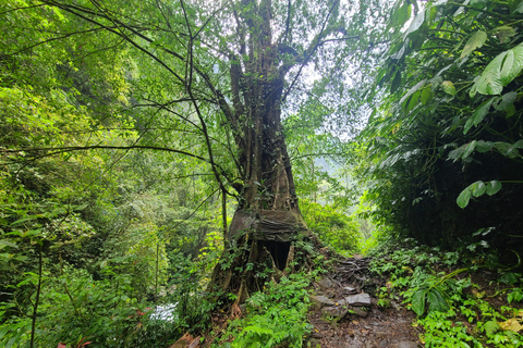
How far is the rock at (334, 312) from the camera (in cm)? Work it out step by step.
Opposite edges: (321, 311), (348, 311)
Physical size ≈ 29.8 cm
Size in the image = 348 - 321 = 27 px
Focal length ≈ 200 px
Distance = focal length * physical size / size in the image = 200 * 29.8 / 27 = 220.7 cm
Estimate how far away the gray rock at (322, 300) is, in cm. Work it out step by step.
Opposite edges: (309, 296), (335, 305)
Physical size ≈ 32.3 cm
Size in the image = sqrt((335 - 309)^2 + (305 - 296)^2) = 28 px
Distance = focal length * physical size / size in the image = 200 * 32.3 / 28 = 230.7 cm
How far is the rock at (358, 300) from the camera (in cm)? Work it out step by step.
Opposite edges: (345, 299), (371, 299)
Physical size ≈ 29.7 cm
Size in the image = 371 - 345 = 26 px
Distance = focal length * physical size / size in the image = 200 * 29.7 / 26 = 228.5 cm
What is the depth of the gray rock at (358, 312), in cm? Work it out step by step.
Opposite edges: (350, 309), (368, 312)
Physical size ≈ 19.6 cm
Size in the image = sqrt((368 - 350)^2 + (312 - 309)^2) = 18 px
Distance = focal length * physical size / size in the image = 200 * 19.6 / 18 = 217.8 cm
